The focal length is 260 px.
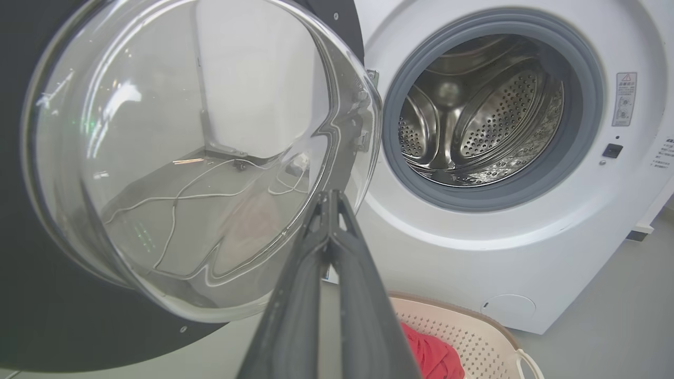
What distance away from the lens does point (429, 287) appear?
0.602 meters

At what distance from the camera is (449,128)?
811mm

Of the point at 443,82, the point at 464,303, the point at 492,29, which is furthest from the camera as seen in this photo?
the point at 443,82

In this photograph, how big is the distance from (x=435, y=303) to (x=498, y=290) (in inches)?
6.51

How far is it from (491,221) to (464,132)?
0.392m

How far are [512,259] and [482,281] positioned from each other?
0.274ft

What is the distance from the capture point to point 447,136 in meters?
0.824

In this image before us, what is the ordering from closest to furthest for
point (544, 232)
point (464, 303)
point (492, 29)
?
1. point (492, 29)
2. point (544, 232)
3. point (464, 303)

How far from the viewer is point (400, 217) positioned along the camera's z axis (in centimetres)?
55.2

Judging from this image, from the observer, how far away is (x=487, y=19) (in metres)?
0.367

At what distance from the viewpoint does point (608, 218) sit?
0.429m

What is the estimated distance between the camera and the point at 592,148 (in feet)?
1.335

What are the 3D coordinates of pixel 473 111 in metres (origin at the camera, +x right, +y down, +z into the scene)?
(0.421, -0.213, 0.772)

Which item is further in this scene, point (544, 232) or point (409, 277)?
point (409, 277)

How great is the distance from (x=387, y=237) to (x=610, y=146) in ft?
1.361

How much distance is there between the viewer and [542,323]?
57.7 cm

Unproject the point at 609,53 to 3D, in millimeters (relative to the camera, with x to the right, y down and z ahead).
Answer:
(397, -186, 344)

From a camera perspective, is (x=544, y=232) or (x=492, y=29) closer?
(x=492, y=29)

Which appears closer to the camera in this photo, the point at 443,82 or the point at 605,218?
the point at 605,218

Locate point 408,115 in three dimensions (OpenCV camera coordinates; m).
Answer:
(0.236, -0.212, 0.818)

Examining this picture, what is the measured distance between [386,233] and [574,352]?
56.6 centimetres

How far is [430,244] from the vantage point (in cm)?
54.4

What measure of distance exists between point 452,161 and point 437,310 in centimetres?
51.3
